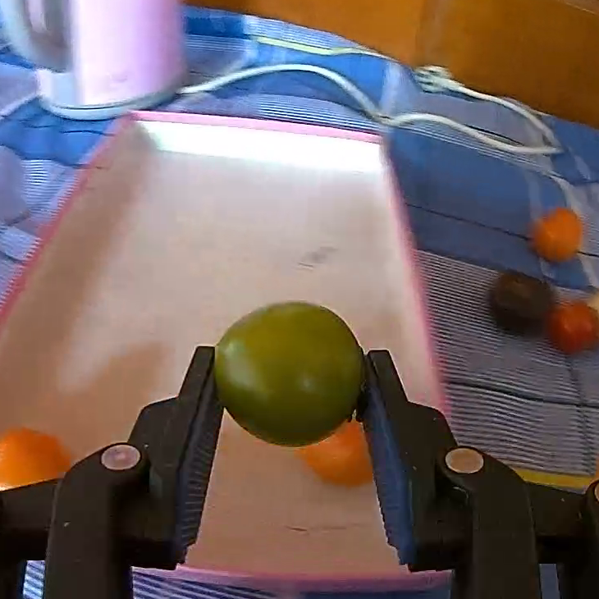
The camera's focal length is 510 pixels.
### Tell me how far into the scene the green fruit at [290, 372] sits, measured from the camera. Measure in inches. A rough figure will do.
4 inches

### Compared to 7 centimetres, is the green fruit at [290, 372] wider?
No

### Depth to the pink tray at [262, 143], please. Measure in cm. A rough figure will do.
36 centimetres

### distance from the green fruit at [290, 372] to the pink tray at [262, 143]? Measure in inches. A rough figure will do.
11 inches

